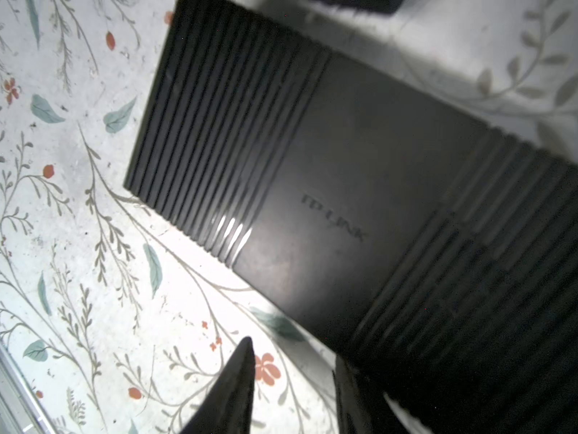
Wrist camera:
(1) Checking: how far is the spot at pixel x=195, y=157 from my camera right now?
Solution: It's 3.2 inches away.
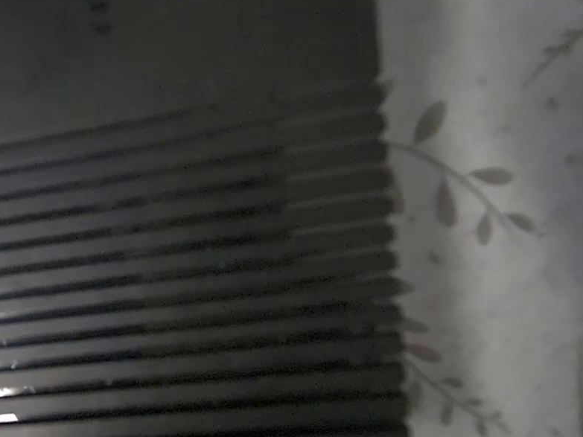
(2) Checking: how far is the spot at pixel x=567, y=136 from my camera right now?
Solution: It's 3.8 inches away.
